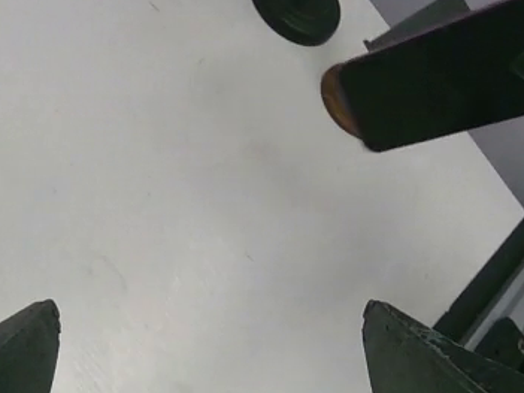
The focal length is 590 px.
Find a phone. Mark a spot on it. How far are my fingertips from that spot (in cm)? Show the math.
Where the fingertips would meet: at (209, 314), depth ≈ 14.9 cm
Phone: at (444, 81), depth ≈ 37.2 cm
Forward = object depth - fingertip depth = 37.2 - 14.9 = 22.3 cm
Right of the fingertips ≈ 14.7 cm
Down from the fingertips ≈ -12.3 cm
Total distance = √(forward² + right² + down²) = √(22.3² + 14.7² + (-12.3)²) = 29.4 cm
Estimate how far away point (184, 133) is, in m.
0.528
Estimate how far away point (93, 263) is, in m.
0.449
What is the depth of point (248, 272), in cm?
50.9
